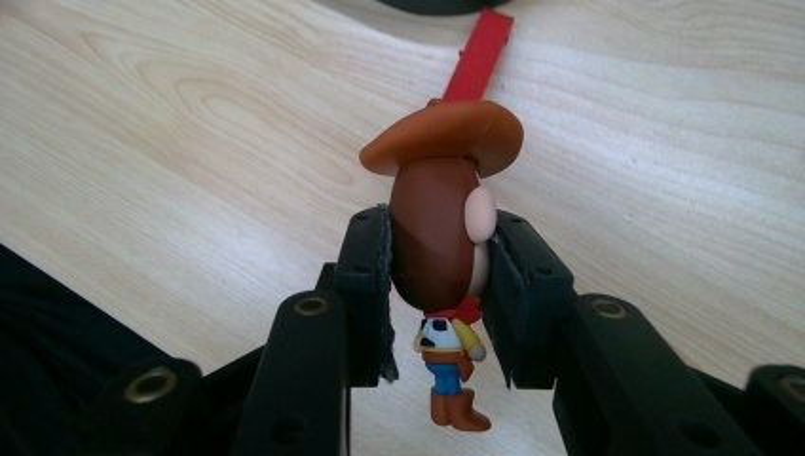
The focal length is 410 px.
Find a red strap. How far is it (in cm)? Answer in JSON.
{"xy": [486, 40], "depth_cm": 20.3}
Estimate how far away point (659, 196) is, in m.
0.196
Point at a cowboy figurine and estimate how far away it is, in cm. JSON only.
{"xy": [454, 143], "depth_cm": 9.7}
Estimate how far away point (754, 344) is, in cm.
18.5
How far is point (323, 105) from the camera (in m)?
0.228
